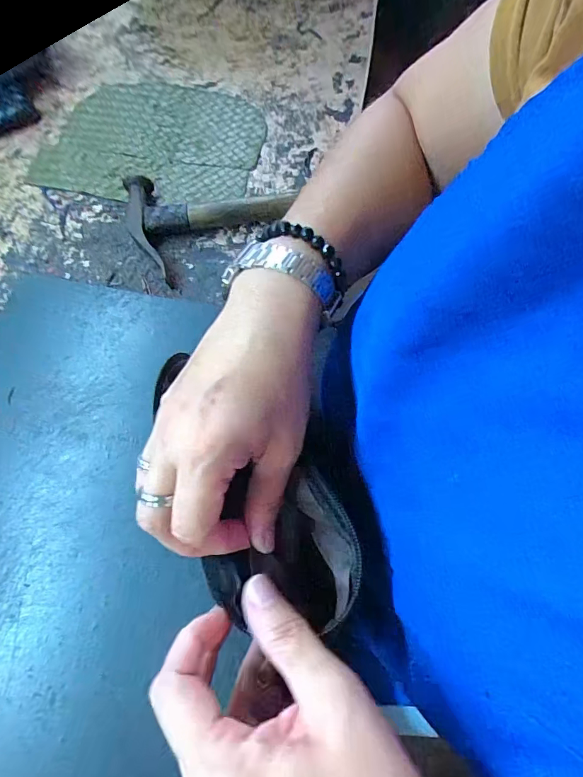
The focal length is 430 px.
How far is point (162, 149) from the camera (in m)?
0.485
